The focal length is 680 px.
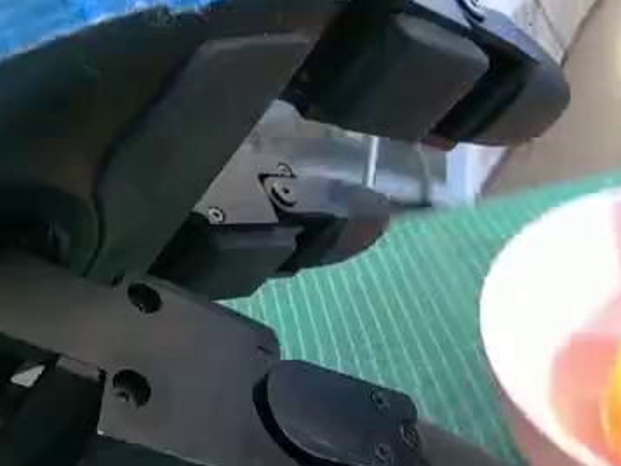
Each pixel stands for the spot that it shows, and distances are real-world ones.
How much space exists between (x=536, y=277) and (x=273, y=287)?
203 mm

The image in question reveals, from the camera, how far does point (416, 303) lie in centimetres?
44.1

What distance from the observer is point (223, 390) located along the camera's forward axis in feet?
0.24

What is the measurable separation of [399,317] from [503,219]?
12.6 centimetres

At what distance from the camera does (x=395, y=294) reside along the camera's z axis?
0.45 meters

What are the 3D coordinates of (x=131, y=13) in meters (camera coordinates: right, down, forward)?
(-0.015, -0.018, 0.059)

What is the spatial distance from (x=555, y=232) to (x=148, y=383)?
297 millimetres

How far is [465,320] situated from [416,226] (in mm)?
109

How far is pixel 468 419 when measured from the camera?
35.6cm

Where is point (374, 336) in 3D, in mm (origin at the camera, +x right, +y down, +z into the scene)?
(40, 65, 421)

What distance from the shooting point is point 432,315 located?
42.9 cm

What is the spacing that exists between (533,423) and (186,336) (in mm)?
192

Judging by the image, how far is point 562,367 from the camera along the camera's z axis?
0.32m

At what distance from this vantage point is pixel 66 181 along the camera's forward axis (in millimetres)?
67

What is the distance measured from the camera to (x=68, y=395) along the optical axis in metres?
0.06

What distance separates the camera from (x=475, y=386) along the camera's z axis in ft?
1.23

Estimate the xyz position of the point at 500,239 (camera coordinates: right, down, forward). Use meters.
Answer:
(0.132, 0.005, 0.483)

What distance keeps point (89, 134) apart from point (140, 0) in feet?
0.04
